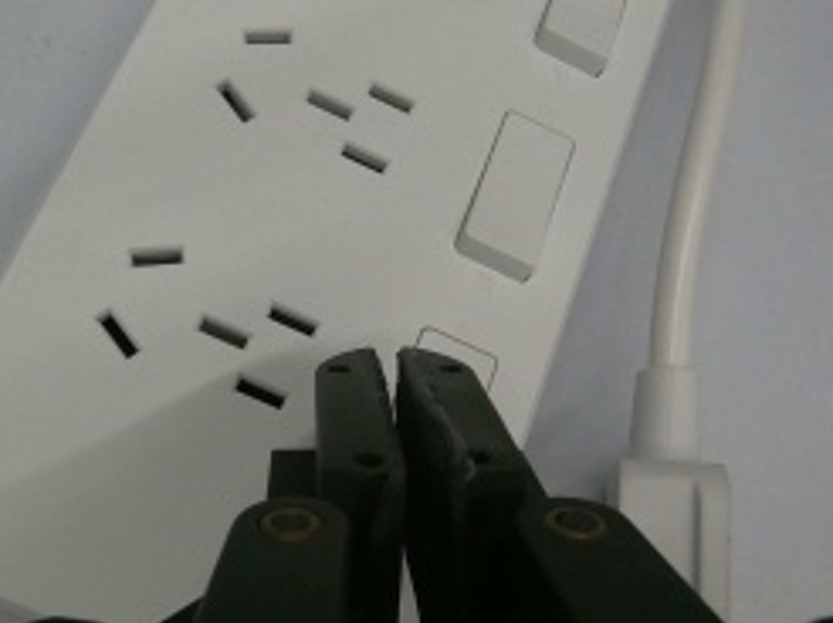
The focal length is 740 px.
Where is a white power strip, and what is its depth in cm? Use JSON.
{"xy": [330, 194], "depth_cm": 12.0}
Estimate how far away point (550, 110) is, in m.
0.13
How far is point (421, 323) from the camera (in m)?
0.12
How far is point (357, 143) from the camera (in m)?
0.12
